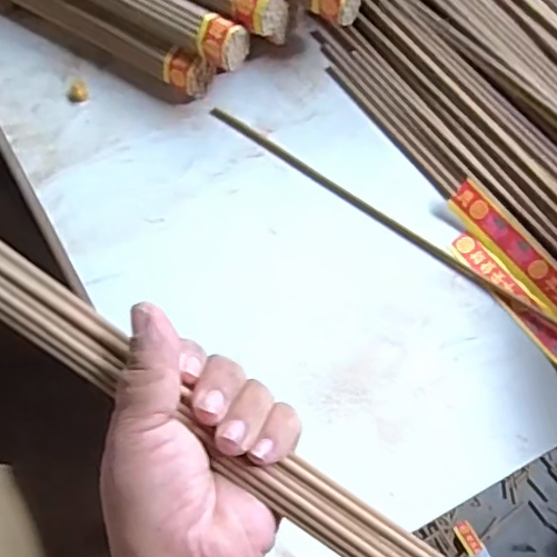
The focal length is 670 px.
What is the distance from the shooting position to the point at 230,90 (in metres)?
0.47

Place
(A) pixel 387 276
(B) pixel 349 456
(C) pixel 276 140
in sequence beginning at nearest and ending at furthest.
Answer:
(B) pixel 349 456 → (A) pixel 387 276 → (C) pixel 276 140

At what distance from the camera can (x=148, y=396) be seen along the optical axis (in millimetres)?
252

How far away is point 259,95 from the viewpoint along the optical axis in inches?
18.58

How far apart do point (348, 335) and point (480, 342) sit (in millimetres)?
78

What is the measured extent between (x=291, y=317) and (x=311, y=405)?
0.06m

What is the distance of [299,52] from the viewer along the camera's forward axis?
0.49 m

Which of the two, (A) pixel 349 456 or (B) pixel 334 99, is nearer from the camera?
(A) pixel 349 456

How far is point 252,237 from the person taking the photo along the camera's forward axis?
16.74 inches

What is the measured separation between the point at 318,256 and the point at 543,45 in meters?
0.20

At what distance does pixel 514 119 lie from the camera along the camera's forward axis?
1.435ft

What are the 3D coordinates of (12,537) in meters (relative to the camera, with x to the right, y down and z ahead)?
(-0.184, 0.181, 0.455)

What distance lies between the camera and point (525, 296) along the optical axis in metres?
0.39

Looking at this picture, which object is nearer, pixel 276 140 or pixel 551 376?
pixel 551 376

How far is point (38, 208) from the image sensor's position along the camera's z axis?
17.71 inches

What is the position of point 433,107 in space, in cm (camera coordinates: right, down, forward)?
(10.1, -10.5, 45.2)

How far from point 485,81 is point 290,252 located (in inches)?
6.70

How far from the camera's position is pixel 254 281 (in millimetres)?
411

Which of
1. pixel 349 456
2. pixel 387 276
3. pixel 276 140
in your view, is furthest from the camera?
pixel 276 140

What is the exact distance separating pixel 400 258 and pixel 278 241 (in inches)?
2.97

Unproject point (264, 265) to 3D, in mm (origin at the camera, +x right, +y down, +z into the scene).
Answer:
(-7, -5, 416)

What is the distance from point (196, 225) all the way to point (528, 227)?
20.3 cm
